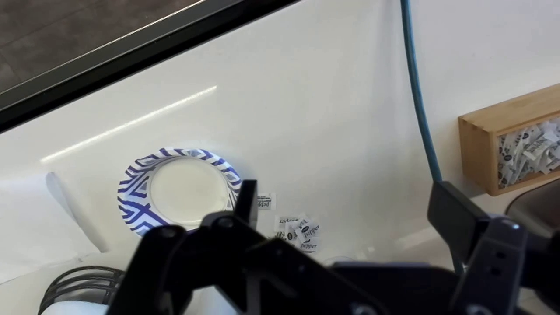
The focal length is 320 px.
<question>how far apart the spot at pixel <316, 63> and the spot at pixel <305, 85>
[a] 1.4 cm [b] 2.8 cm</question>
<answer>b</answer>
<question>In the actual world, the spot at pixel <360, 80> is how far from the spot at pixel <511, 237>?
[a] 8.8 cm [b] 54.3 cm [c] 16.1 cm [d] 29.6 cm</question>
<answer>d</answer>
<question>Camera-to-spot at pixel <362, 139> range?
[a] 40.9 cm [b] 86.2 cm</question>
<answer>a</answer>
